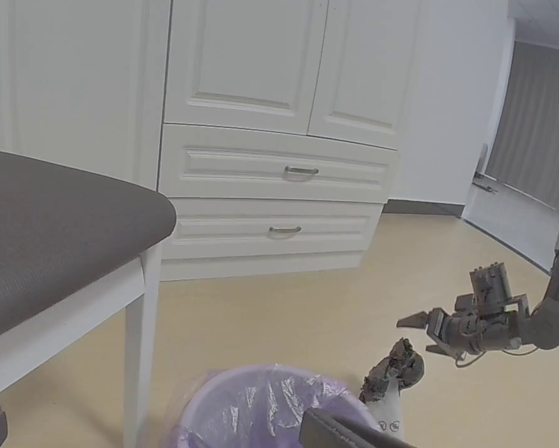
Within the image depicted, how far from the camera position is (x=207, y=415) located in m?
0.301

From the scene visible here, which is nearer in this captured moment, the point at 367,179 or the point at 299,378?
the point at 299,378

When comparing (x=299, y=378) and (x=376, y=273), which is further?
(x=376, y=273)

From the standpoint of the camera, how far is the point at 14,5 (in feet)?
1.408

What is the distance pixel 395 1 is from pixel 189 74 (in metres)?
0.670

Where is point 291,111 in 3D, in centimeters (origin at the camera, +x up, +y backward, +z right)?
(28.9, -86.3, 4.0)

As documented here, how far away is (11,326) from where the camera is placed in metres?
0.120

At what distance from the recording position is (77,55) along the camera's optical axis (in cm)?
53.9

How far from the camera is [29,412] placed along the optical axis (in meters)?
0.392

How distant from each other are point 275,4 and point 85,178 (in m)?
0.679

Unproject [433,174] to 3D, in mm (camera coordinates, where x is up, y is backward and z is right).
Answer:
(327, -2222, 1031)

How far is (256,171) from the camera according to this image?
2.866 feet

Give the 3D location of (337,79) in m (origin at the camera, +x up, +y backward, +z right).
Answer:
(0.388, -0.896, 0.173)

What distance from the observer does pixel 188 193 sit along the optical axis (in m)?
0.801

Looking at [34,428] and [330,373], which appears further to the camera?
[330,373]

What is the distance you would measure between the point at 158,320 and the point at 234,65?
2.100ft

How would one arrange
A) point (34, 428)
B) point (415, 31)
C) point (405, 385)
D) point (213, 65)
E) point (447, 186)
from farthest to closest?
point (447, 186) > point (415, 31) > point (213, 65) > point (405, 385) > point (34, 428)

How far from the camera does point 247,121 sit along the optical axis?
80.5cm

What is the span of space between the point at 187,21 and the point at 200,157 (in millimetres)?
315

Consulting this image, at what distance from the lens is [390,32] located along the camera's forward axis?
92.8 cm

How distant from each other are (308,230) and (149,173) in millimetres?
540

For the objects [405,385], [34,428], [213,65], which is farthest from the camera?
[213,65]

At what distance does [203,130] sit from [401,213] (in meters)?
1.763
